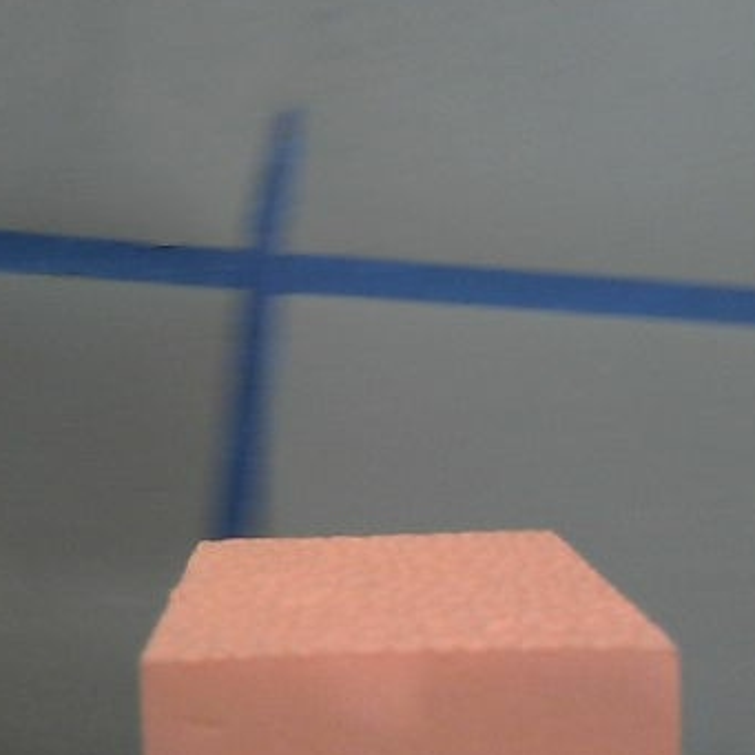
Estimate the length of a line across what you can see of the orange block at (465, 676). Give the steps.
Physical size ≈ 4.8 cm
Opposite edges: (142, 676), (676, 676)
Apparent size = 676 - 142 = 534 px
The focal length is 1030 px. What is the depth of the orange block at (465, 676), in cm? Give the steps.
Depth = focal length · physical size / apparent size = 1030 · 4.8 / 534 = 9.3 cm
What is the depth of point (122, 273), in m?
0.237
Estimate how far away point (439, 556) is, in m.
0.119
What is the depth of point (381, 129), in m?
0.244
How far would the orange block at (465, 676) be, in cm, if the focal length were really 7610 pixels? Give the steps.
Depth = focal length · physical size / apparent size = 7610 · 4.8 / 534 = 68.4 cm
